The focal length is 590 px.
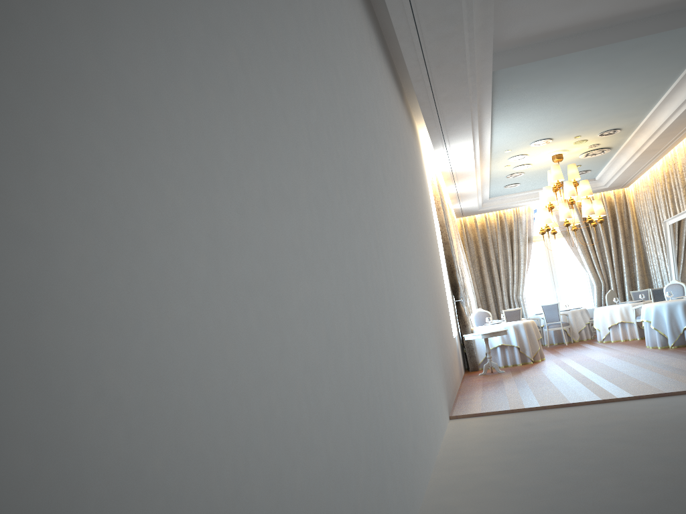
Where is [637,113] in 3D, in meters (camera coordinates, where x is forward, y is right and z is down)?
(10.90, 5.40, -2.64)

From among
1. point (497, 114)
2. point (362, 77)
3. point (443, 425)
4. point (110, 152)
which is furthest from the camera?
point (497, 114)

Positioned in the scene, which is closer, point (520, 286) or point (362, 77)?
point (362, 77)

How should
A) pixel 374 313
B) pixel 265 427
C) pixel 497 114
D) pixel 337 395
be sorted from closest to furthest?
1. pixel 265 427
2. pixel 337 395
3. pixel 374 313
4. pixel 497 114

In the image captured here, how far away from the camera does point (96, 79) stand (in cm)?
111

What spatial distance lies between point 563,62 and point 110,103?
26.5 ft

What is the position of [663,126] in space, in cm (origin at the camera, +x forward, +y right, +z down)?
(1129, 609, -248)

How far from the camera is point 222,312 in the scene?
1.47 m

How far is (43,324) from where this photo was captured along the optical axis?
873 mm

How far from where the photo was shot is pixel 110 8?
3.95ft

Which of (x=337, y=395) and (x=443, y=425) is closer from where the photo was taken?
(x=337, y=395)

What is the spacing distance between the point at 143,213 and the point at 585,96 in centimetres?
973

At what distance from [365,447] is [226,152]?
159 centimetres

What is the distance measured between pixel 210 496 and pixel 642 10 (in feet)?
26.8

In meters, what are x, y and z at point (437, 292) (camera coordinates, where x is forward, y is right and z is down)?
(8.53, 1.36, 0.51)

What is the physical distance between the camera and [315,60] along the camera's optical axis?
120 inches

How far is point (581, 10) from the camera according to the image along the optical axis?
7.17 m

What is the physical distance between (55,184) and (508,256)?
17.7 meters

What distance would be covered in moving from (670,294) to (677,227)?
241cm

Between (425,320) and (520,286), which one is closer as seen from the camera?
(425,320)

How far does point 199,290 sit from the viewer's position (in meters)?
1.37

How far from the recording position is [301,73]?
271 cm

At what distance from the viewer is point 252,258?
1.72m
